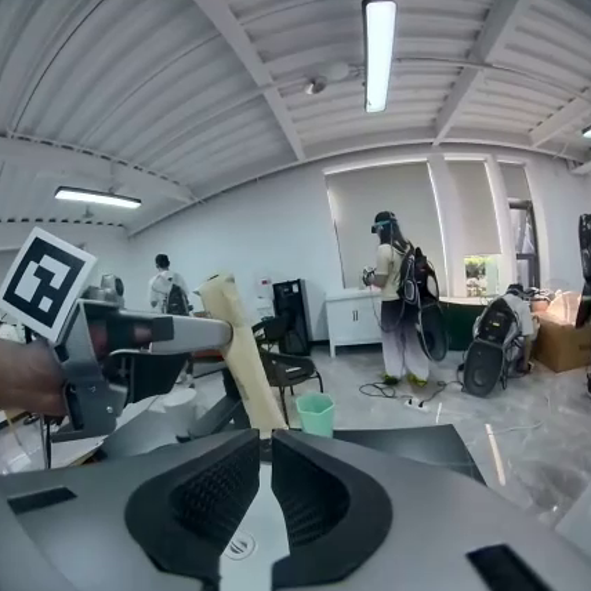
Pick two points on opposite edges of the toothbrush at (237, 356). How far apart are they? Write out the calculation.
True size ≈ 3.5 cm
Edges: (225, 361), (257, 349)
Size in the image = √((257 - 225)² + (361 - 349)²) = 34 px
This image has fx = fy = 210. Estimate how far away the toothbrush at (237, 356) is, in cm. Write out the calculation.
Depth = focal length · true size / size in the image = 210 · 3.5 / 34 = 21.6 cm
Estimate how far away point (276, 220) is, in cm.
287.0
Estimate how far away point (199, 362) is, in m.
3.154
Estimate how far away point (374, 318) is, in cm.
234.5
